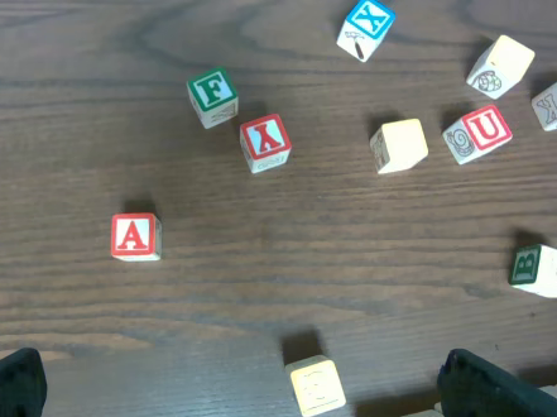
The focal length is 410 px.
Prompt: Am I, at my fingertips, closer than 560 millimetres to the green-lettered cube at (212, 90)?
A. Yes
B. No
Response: A

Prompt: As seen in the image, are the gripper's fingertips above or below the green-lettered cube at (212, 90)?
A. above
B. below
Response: B

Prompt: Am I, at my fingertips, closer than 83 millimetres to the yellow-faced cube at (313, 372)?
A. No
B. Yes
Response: A

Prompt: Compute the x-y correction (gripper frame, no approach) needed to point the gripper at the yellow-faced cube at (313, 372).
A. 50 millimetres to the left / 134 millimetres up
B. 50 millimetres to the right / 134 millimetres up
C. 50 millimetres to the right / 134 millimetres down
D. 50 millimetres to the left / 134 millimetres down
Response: C

